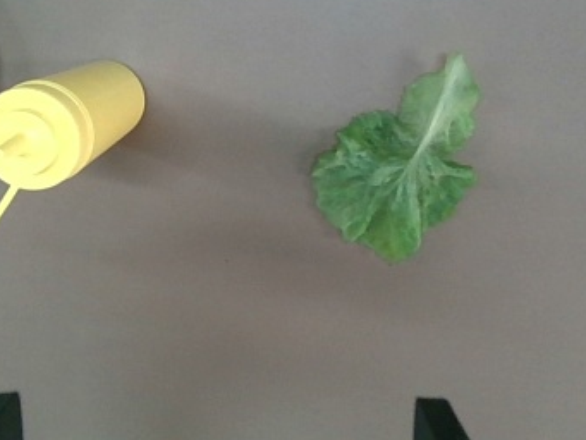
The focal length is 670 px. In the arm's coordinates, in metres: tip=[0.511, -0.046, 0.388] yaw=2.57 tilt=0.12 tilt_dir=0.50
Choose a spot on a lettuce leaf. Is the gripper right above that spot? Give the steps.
Lettuce leaf: at (397, 167)
Going straight down, the gripper lands at: (279, 136)
Gap right in the picture: about 0.094 m
Gap up in the picture: about -0.023 m
Picture right, in the arm's axes = (cos(yaw), sin(yaw)) = (cos(2.57), sin(2.57)) = (-0.841, 0.541)
Picture up, in the arm's axes = (-sin(yaw), cos(yaw)) = (-0.541, -0.841)
Move = gap right * picture right + gap up * picture up = 0.094 * (-0.841, 0.541) + (-0.023) * (-0.541, -0.841) = (-0.067, 0.070) m
New position = tip + move = (0.511, -0.046) + (-0.067, 0.070) = (0.444, 0.024) m
Length of the move = sqrt((-0.067)^2 + 0.070^2) = 0.097 m
Lined up (within 0.02 m)? 0.097 >= 0.02, so no
